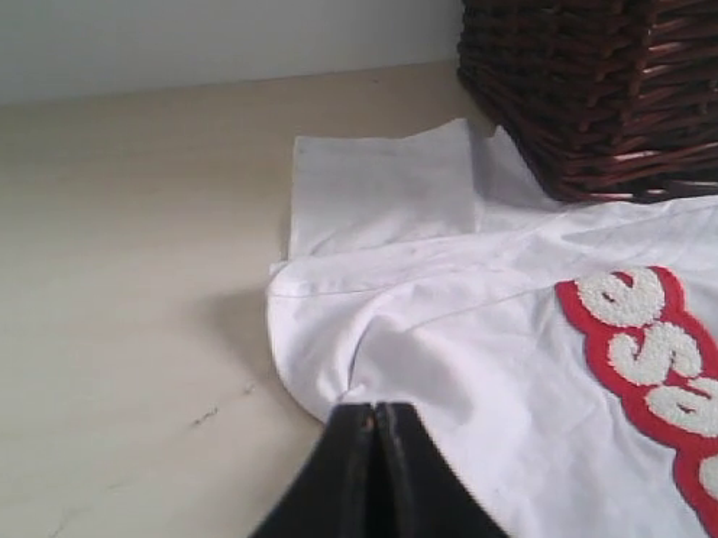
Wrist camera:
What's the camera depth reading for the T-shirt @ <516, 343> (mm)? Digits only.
368
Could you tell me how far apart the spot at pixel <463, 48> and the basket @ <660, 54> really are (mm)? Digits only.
220
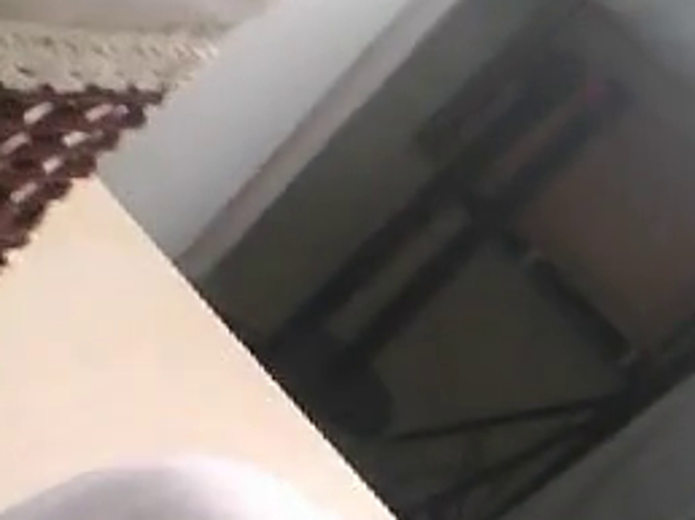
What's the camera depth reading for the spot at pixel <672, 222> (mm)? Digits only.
2632
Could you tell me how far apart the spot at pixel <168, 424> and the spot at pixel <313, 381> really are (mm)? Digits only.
2017
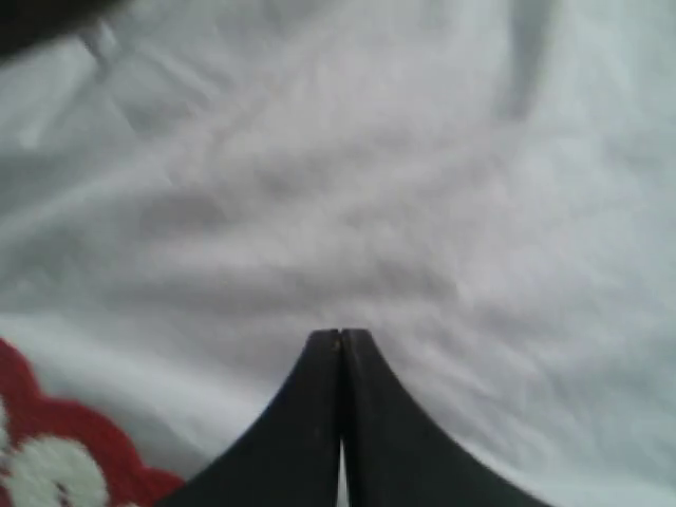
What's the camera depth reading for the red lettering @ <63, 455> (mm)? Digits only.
156
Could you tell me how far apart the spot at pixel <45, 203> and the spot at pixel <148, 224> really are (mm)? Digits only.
35
